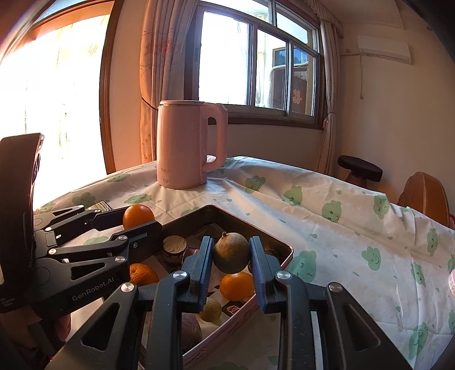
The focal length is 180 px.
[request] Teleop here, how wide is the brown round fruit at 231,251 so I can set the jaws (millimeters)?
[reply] 23 mm
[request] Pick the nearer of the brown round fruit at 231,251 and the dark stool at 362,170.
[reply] the brown round fruit
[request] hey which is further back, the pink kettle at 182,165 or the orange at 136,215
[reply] the pink kettle
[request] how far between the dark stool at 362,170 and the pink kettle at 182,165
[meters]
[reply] 1.866 m
